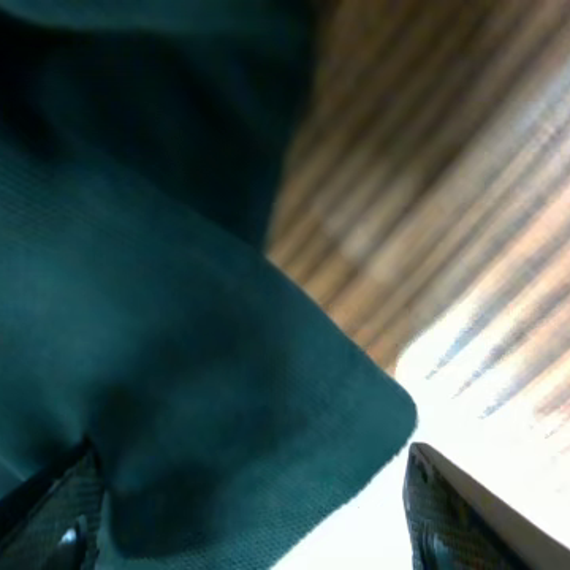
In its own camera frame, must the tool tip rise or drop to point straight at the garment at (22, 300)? up
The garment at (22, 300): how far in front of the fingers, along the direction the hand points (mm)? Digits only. 15
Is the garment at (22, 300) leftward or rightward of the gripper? left
